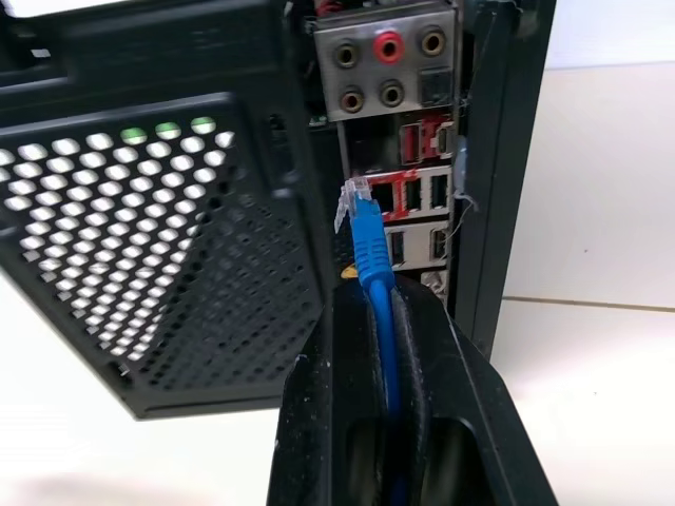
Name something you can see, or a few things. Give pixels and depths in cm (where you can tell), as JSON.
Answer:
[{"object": "blue ethernet cable", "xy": [369, 248]}, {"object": "small dark square port", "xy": [385, 196], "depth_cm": 14.3}]

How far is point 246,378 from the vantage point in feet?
0.677

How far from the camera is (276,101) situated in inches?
4.77

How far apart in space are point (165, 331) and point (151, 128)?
9.5 cm

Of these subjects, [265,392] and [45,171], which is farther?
[265,392]

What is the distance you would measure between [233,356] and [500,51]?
0.535ft

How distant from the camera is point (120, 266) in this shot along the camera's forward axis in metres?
0.159

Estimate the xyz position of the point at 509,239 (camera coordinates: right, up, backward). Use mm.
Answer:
(67, 5, -156)

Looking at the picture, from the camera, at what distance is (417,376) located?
6.3 centimetres

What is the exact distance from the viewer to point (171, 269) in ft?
0.529

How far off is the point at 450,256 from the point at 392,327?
94 millimetres

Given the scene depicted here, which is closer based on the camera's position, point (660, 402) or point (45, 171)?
point (45, 171)

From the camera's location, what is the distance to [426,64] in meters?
0.116

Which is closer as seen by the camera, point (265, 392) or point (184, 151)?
point (184, 151)

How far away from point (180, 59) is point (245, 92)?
19 mm

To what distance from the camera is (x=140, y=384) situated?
20.6cm

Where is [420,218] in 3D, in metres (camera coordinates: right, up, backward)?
(0.031, 0.012, -0.149)

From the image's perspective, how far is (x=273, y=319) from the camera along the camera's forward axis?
182 millimetres
